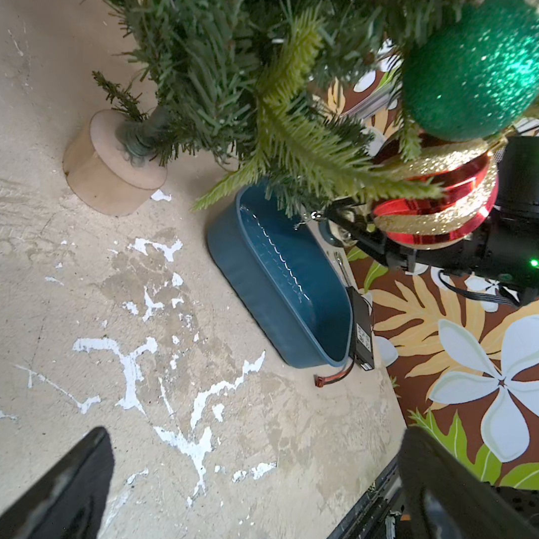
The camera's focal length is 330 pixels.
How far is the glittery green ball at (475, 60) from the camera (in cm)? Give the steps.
Actual span ≈ 4.8 cm
Opposite edges: (446, 26), (519, 114)
Span in pixels = sqrt((519 - 446)^2 + (114 - 26)^2) = 114 px
Depth = focal length * actual span / span in pixels = 330 * 4.8 / 114 = 13.9 cm
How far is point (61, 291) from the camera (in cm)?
25.1
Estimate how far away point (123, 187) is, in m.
0.28
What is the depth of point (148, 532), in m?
0.23
